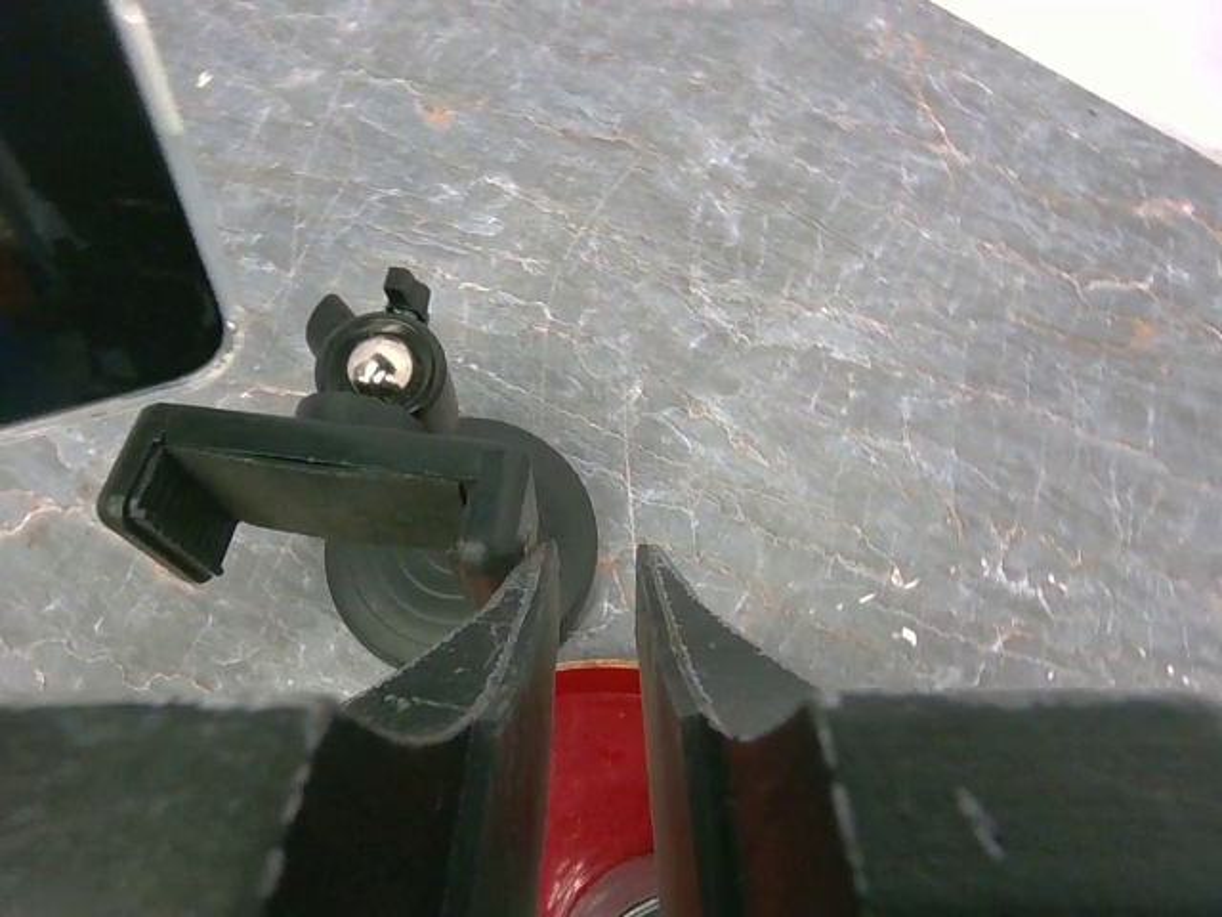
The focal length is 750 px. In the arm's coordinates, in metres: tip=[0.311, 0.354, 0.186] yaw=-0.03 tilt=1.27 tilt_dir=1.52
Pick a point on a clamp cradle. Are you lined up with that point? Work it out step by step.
Clamp cradle: at (430, 501)
Where the gripper would land if it went straight down: (574, 663)
Gap right in the picture ≈ -0.031 m
Gap up in the picture ≈ 0.007 m
Picture right, in the arm's axes = (cos(yaw), sin(yaw)) = (cos(-0.03), sin(-0.03)) = (1.000, -0.030)
Picture up, in the arm's axes = (-sin(yaw), cos(yaw)) = (0.030, 1.000)
Move = gap right * picture right + gap up * picture up = -0.031 * (1.000, -0.030) + 0.007 * (0.030, 1.000) = (-0.031, 0.008) m
Goal = tip + move = (0.311, 0.354) + (-0.031, 0.008) = (0.280, 0.362) m
Length of the move = sqrt((-0.031)^2 + 0.008^2) = 0.032 m
Lined up (within 0.02 m)? 0.032 >= 0.02, so no
